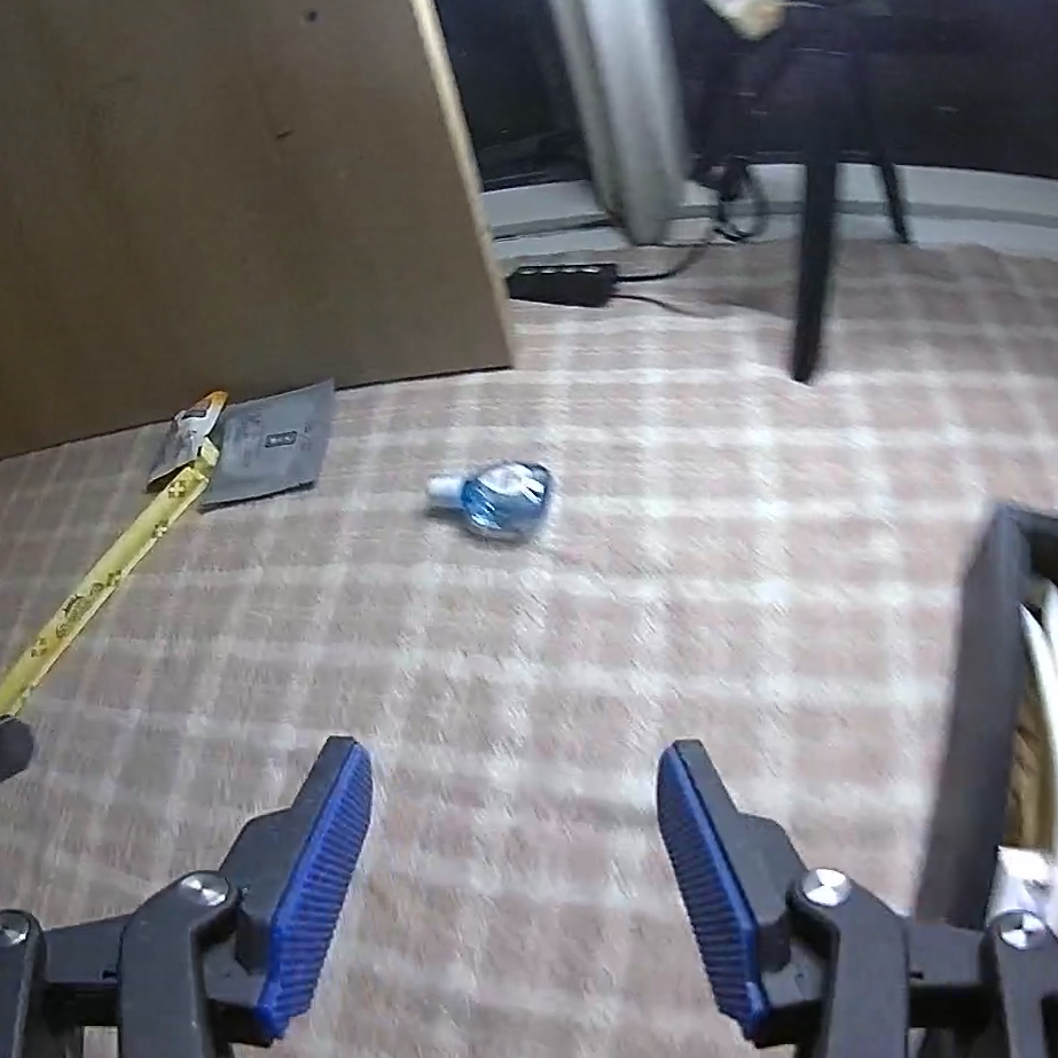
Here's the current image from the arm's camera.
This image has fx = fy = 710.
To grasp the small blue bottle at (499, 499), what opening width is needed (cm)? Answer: about 3.2 centimeters
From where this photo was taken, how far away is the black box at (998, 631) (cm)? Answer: about 17.6 centimeters
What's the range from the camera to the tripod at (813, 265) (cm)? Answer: about 27.2 centimeters
